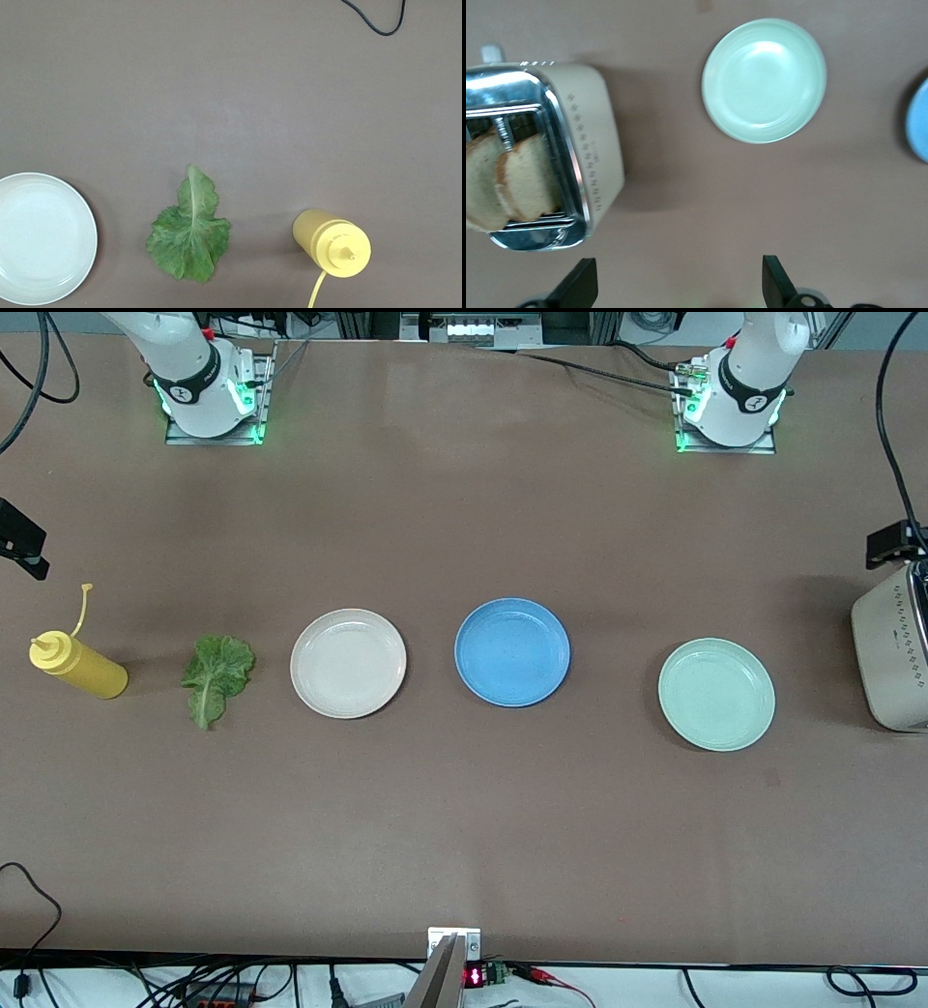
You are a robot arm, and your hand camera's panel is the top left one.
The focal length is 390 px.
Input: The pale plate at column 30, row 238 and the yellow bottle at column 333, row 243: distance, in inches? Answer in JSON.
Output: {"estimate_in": 17.7}
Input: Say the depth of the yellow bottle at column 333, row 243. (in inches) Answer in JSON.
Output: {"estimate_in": 16.7}
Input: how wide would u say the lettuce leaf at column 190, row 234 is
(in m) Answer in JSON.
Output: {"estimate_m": 0.112}
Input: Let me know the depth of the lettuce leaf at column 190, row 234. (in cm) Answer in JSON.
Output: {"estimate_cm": 57.8}
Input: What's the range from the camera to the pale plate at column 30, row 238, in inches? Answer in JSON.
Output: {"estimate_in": 23.3}
